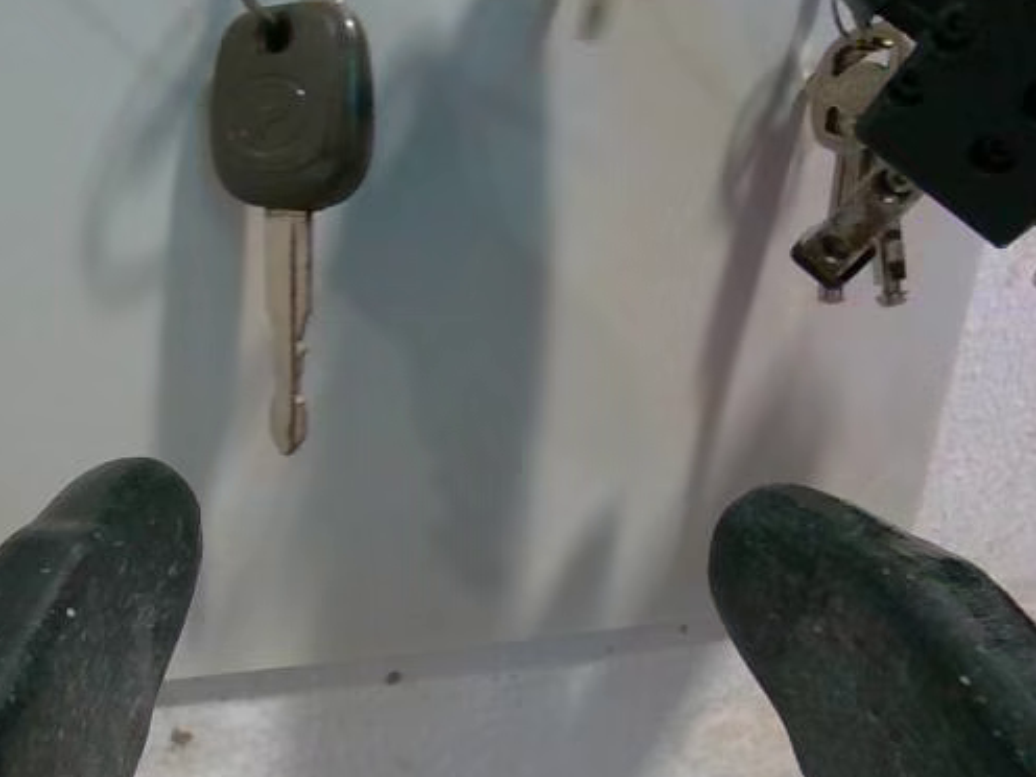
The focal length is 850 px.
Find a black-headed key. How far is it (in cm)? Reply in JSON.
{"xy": [291, 128], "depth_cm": 14.4}
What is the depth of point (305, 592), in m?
0.19
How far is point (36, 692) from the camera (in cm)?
6.1
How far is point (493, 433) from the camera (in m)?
0.19
